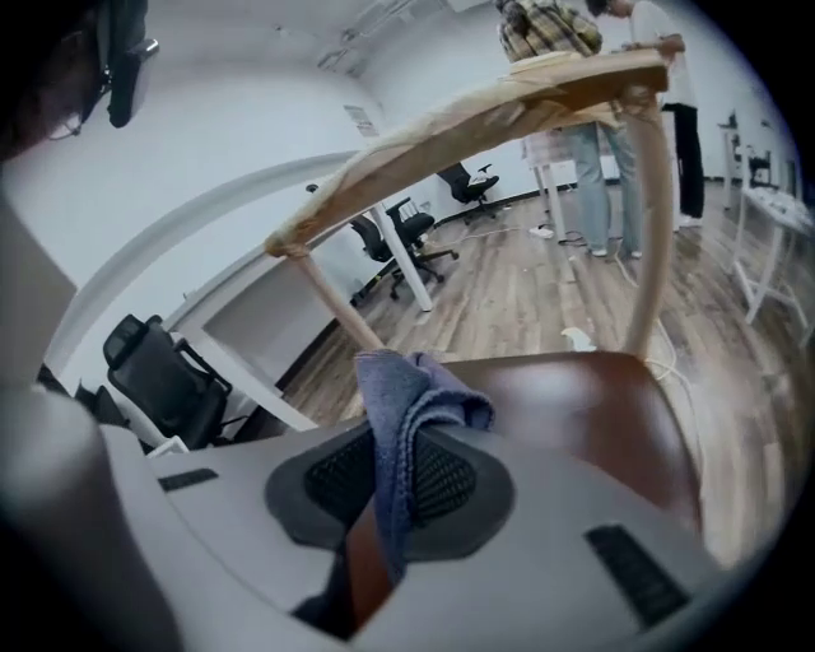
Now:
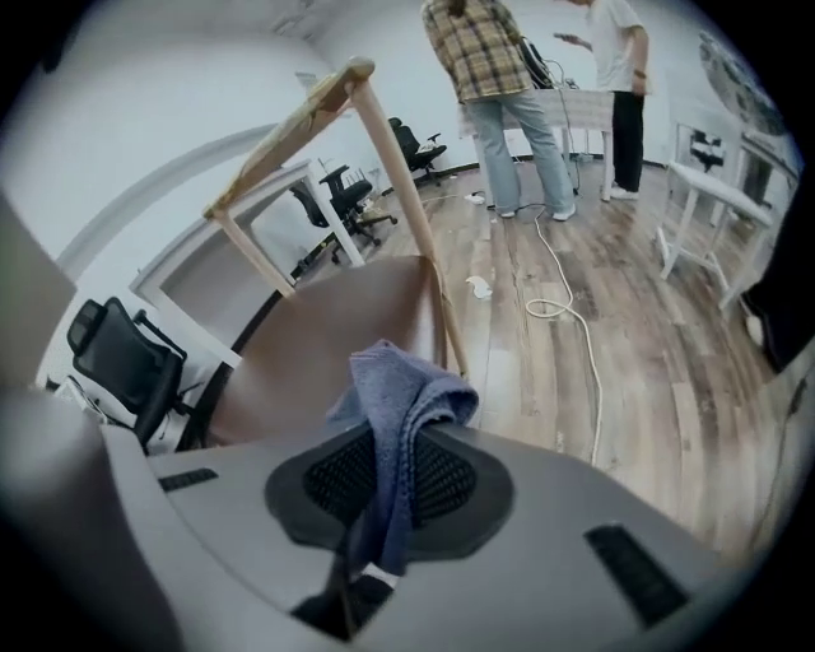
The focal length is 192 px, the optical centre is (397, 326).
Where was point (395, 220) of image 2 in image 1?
[456, 255]
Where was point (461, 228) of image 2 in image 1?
[537, 266]
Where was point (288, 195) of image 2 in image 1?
[348, 226]
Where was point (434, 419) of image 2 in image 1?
on the gripper
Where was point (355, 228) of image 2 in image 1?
[416, 263]
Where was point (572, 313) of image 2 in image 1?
[677, 375]
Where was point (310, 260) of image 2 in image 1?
[364, 293]
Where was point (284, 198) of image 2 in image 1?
[345, 229]
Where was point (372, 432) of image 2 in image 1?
on the gripper
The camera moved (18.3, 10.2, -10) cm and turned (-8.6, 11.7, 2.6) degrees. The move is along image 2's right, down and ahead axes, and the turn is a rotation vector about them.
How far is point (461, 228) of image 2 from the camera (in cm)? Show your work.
In image 1: (537, 266)
Lens distortion: too large to triangulate
Estimated depth ≈ 114.9 cm
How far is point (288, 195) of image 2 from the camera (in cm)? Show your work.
In image 1: (348, 226)
Lens distortion: too large to triangulate
Estimated depth ≈ 159.2 cm
